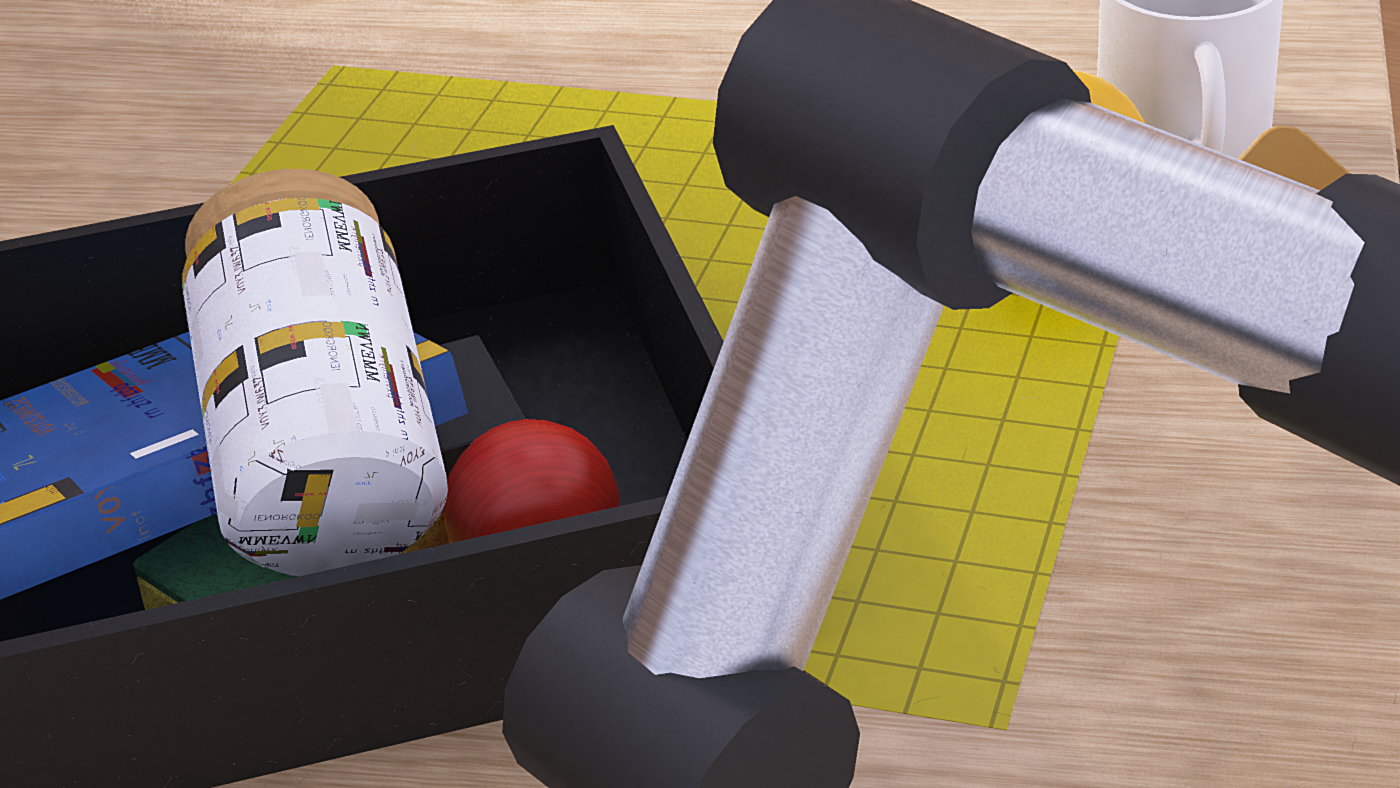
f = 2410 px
- farther object (the jar at (x=308, y=375) | the mug at (x=1195, y=65)): The mug.
- depth reading for the surface at (x=912, y=210): 59.3 cm.
- the surface at (x=1182, y=504) depth: 90.5 cm.
